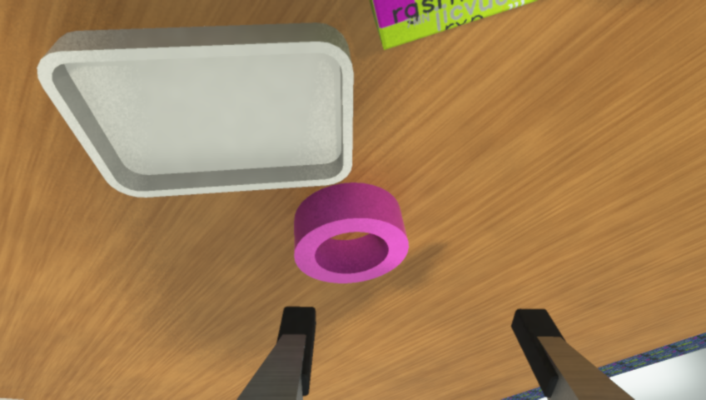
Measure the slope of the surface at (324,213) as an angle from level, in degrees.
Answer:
roughly 90 deg
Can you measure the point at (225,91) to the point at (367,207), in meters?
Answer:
roughly 0.067 meters
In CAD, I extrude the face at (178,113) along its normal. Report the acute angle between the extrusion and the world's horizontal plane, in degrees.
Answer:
roughly 90 deg
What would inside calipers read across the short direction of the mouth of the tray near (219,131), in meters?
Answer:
roughly 0.048 meters
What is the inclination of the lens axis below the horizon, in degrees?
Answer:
roughly 41 deg
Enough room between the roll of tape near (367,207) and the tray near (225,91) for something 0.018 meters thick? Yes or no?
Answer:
no
